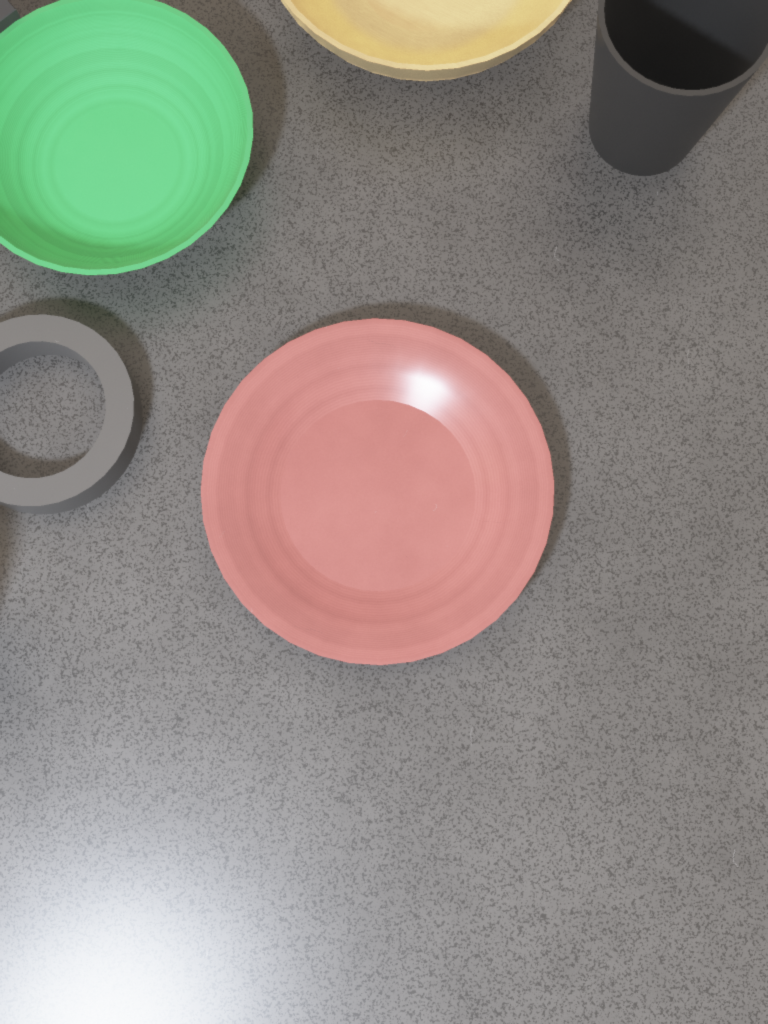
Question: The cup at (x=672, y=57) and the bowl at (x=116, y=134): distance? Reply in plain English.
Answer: In the real scene, the cup at (x=672, y=57) and the bowl at (x=116, y=134) are separated by 31.9 cm, point to point.

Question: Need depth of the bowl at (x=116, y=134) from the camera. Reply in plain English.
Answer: From the lens, the bowl at (x=116, y=134) is about 71.6 cm away.

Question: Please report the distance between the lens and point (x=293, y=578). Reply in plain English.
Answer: The camera sees point (x=293, y=578) at a depth of 66.4 cm.

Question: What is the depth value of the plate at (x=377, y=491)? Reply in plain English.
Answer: Seen from the camera, the plate at (x=377, y=491) lies at a depth of 67.7 cm.

